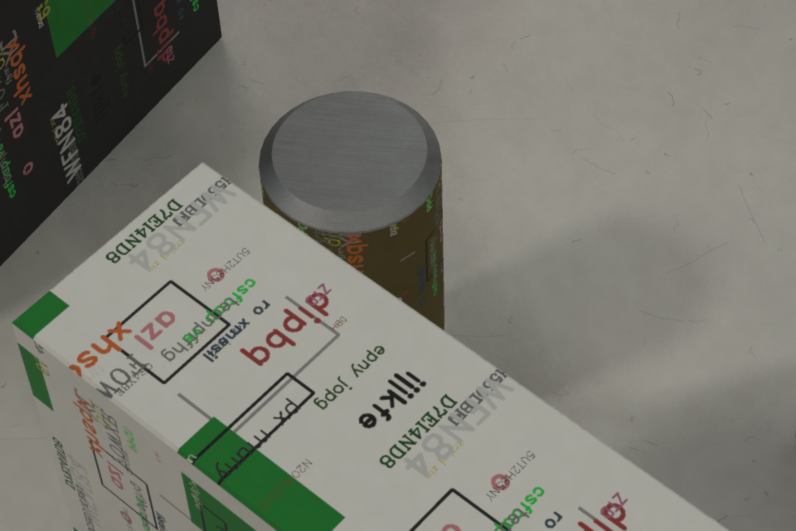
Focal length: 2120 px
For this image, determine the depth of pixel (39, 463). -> Approximately 70.7 centimeters.
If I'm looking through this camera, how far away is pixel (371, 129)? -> Approximately 61.5 centimeters.
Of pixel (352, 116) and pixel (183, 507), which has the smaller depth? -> Pixel (183, 507).
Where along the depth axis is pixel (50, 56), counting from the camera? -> Approximately 72.3 centimeters.
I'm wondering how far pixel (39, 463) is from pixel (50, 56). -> Approximately 13.8 centimeters.
